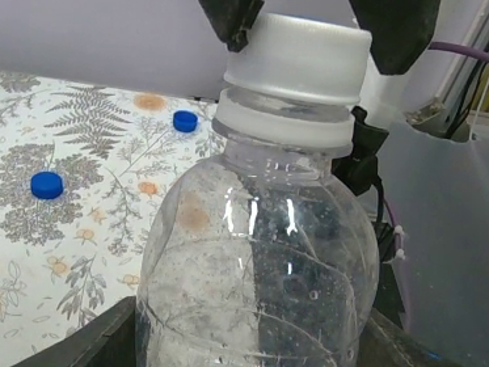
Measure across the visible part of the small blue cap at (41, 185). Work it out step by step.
Physical size ~ 3.0 cm
Opposite edges: (30, 185), (63, 185)
Size in the image = 63 - 30 = 33 px
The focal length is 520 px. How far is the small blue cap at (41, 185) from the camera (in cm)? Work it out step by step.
Distance from the camera = focal length * physical size / size in the image = 520 * 3.0 / 33 = 47.3 cm
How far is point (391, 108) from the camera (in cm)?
43.8
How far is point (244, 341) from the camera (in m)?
0.11
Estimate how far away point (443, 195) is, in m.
0.66
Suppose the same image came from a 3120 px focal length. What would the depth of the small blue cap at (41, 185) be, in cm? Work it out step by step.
Distance from the camera = focal length * physical size / size in the image = 3120 * 3.0 / 33 = 283.6 cm
